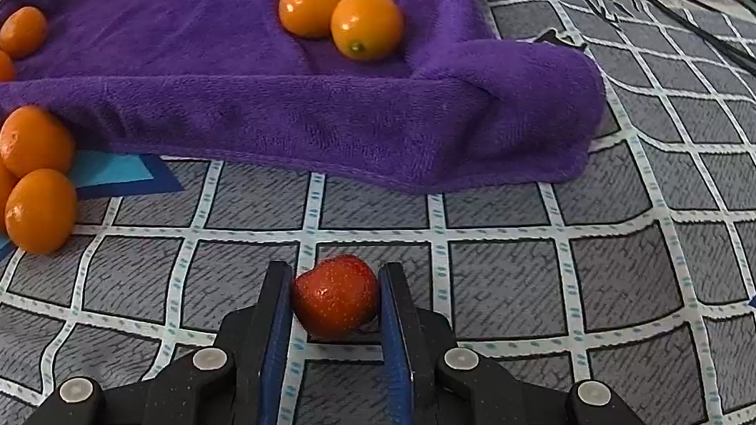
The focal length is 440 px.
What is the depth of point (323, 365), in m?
0.12
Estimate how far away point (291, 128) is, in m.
0.15
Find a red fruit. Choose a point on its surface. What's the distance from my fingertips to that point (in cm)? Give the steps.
Where the fingertips would meet: at (339, 285), depth ~ 12.9 cm
Red fruit: at (336, 294), depth ~ 10.4 cm
Forward = object depth - fingertip depth = 10.4 - 12.9 = -2.5 cm
Right of the fingertips ~ -0.1 cm
Down from the fingertips ~ -0.5 cm
Distance = sqrt(forward**2 + right**2 + down**2) = sqrt((-2.5)**2 + (-0.1)**2 + (-0.5)**2) = 2.6 cm
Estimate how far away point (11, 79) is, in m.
0.22
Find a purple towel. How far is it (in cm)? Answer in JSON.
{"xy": [166, 52], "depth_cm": 22.8}
